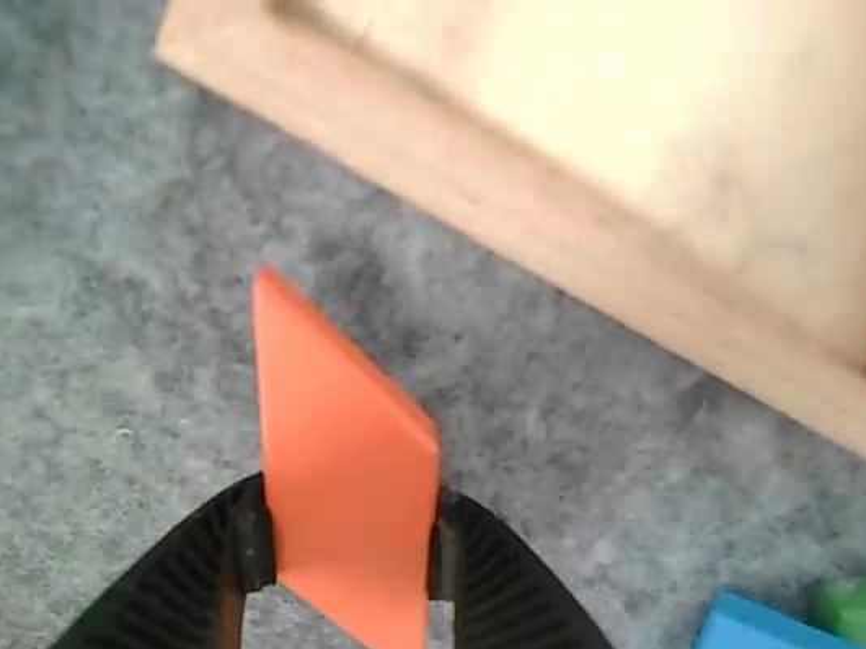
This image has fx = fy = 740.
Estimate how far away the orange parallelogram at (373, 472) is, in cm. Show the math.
Real span ~ 2.7 cm
Endpoints: (264, 480), (438, 468)
Span in pixels = sqrt((438 - 264)**2 + (480 - 468)**2) = 174 px
Depth = focal length * real span / span in pixels = 740 * 2.7 / 174 = 11.5 cm
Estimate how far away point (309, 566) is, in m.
0.124
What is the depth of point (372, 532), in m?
0.116
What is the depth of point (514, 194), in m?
0.094
